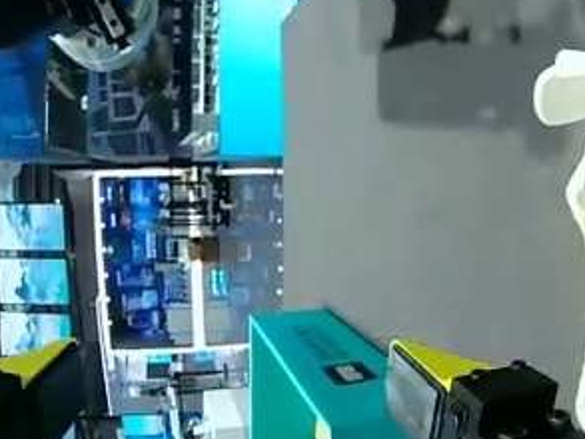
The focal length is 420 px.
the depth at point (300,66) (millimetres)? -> Roughly 840 millimetres.
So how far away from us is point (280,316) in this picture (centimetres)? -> Roughly 71 centimetres.
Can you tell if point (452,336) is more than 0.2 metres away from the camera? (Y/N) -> Y.
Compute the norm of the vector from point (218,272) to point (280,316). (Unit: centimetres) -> Roughly 560 centimetres.
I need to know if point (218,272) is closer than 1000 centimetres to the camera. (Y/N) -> Y.
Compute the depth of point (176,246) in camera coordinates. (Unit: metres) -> Roughly 6.29 metres.
